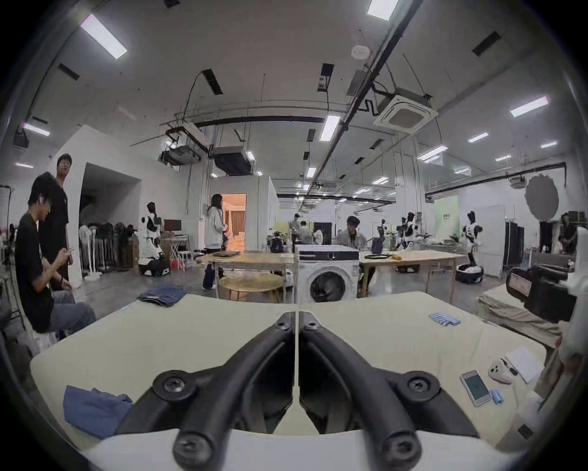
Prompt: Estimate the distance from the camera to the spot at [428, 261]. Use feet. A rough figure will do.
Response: 5 ft.

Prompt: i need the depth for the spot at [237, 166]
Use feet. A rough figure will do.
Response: 18 ft.

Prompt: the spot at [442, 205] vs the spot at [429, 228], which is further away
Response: The spot at [429, 228].

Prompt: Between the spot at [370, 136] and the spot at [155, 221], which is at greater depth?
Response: The spot at [370, 136].

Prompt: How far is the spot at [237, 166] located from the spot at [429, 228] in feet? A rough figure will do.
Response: 25 ft.

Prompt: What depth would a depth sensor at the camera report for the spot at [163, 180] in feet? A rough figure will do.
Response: 14 ft.

